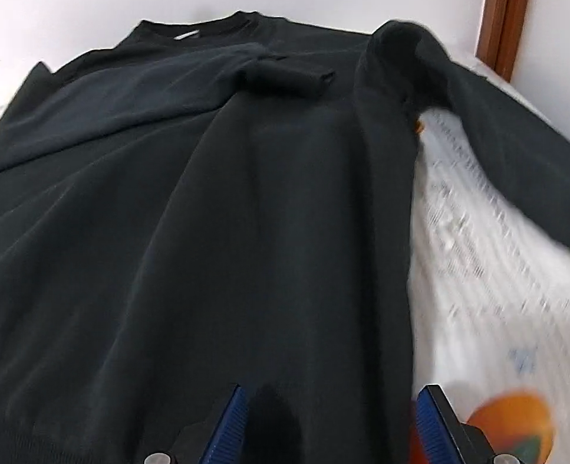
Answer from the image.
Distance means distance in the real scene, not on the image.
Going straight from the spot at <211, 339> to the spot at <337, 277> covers 5.3 centimetres.
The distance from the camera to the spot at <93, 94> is 33.3 centimetres.
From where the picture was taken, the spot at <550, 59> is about 36.5 centimetres away.
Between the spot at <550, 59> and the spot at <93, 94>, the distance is 56.3 centimetres.
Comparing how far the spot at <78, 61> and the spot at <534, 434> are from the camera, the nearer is the spot at <534, 434>.
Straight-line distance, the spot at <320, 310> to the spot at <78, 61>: 52.8 centimetres.
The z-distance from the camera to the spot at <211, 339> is 12.9 centimetres.
